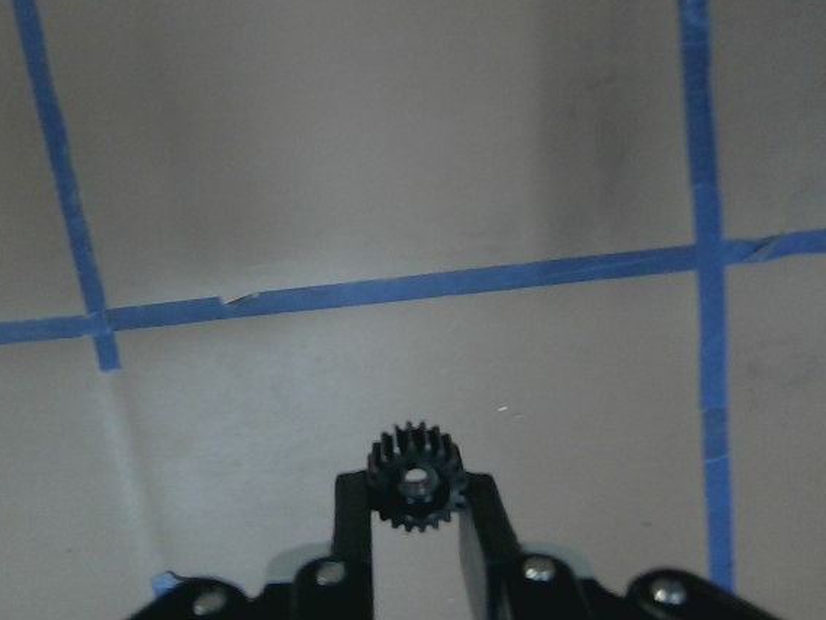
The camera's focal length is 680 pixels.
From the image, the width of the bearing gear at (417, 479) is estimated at 22 mm.
